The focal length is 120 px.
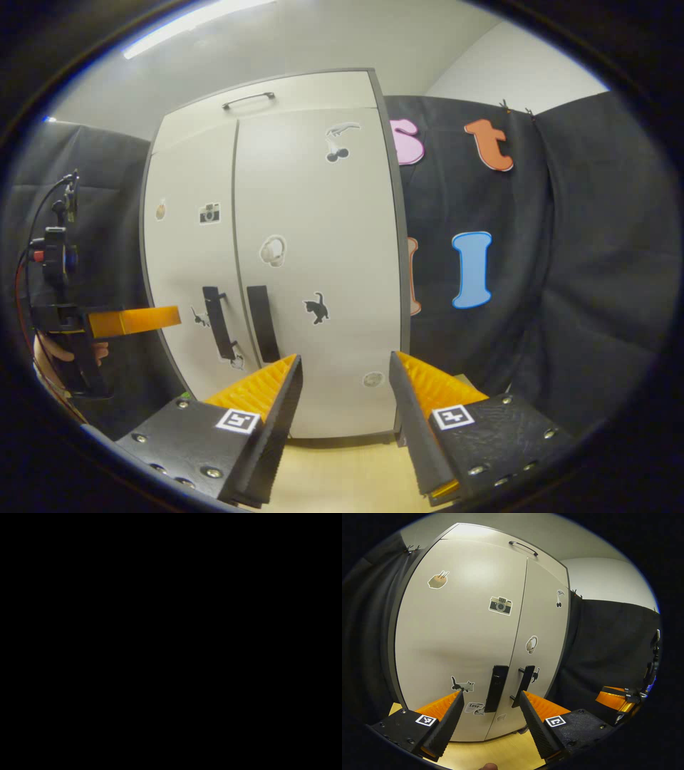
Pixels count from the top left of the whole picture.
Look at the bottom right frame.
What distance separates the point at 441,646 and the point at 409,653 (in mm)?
82

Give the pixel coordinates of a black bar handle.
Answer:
(495, 688)

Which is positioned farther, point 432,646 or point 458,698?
point 432,646

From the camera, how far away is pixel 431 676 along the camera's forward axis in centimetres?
20.7

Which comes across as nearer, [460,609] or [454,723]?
[454,723]

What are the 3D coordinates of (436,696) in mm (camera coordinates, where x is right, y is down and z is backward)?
(-194, 168, -219)

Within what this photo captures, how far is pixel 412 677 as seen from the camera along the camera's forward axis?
178 mm

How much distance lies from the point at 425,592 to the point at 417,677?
0.737 feet

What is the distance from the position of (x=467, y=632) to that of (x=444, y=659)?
0.304 ft

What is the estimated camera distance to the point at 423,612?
0.179 m

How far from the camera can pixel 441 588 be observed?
191mm

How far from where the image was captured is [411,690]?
174 mm

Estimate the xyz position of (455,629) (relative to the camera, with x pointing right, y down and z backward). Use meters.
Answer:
(-0.128, -0.031, -0.230)

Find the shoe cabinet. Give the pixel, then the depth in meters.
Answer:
(464, 630), 0.244 meters

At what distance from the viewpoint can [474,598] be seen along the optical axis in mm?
243

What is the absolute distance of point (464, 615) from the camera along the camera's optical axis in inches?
9.32

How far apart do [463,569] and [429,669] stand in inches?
11.48

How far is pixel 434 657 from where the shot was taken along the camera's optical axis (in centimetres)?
20.9
